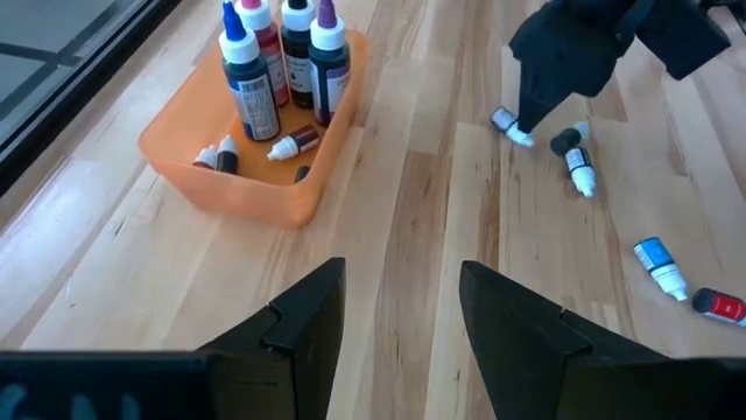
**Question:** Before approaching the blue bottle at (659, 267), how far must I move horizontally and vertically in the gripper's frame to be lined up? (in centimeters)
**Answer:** Right: 20.4 cm, down: 8.0 cm

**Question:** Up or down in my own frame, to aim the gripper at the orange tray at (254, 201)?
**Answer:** Down

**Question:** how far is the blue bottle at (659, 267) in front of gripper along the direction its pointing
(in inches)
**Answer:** 6.2 in

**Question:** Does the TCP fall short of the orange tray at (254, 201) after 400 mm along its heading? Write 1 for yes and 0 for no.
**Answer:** 0

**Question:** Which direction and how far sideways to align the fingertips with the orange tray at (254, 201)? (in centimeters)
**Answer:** Left: 9.9 cm

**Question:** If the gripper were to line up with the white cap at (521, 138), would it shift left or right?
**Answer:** Right

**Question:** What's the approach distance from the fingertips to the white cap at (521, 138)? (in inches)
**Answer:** 10.6 in

